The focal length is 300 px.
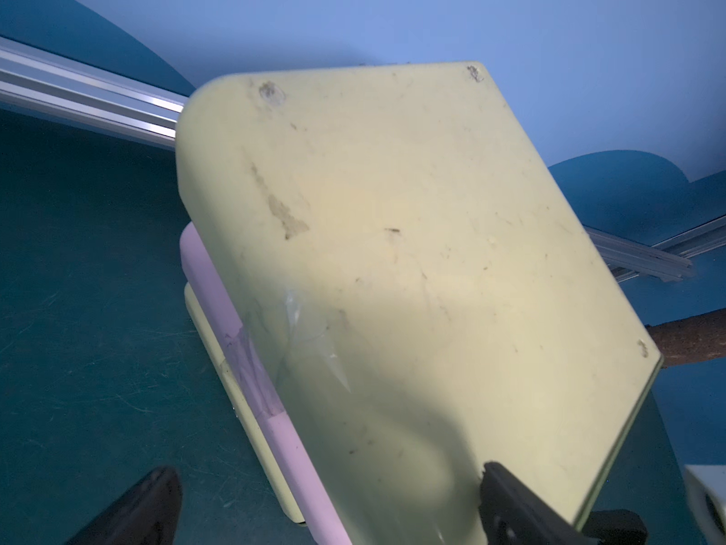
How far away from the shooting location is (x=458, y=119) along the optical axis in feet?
0.544

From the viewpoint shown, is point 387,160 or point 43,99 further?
point 43,99

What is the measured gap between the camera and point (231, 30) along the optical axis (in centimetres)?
26.2

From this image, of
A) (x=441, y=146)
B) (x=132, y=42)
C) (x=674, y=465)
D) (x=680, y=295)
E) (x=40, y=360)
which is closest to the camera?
(x=441, y=146)

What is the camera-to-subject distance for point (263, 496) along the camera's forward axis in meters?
0.251

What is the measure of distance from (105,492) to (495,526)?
0.917ft

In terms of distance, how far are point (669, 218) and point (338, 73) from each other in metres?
0.695

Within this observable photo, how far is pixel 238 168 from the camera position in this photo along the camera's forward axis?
0.328ft

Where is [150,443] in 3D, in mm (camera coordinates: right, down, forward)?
(-176, 132, 227)

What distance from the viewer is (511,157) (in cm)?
17.8

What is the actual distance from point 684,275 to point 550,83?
1.721 feet

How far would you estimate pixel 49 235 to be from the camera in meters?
0.246

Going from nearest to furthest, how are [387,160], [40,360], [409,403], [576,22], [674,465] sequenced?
[409,403] < [387,160] < [40,360] < [576,22] < [674,465]

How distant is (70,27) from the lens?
23.9 centimetres

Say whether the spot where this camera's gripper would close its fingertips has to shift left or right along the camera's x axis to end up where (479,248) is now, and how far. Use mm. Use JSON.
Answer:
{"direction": "right", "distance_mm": 59}

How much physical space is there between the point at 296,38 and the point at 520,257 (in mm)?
261

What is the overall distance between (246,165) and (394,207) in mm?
57

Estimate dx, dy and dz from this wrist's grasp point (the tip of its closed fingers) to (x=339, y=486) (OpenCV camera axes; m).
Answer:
(0.002, 0.009, 0.002)

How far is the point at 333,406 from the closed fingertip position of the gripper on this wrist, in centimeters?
1.6

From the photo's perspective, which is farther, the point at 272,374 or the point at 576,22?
the point at 576,22

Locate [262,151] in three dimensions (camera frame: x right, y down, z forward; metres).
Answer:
(-0.036, -0.040, 0.106)

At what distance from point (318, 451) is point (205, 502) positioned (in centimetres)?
21.6

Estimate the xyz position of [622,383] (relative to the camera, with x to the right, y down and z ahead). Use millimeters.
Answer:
(123, 50, 158)

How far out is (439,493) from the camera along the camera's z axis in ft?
0.296

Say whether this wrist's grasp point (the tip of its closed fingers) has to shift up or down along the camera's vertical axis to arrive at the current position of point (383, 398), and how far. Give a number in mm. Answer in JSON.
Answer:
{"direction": "up", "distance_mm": 18}

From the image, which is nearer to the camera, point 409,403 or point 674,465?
point 409,403

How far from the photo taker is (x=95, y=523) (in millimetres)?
55
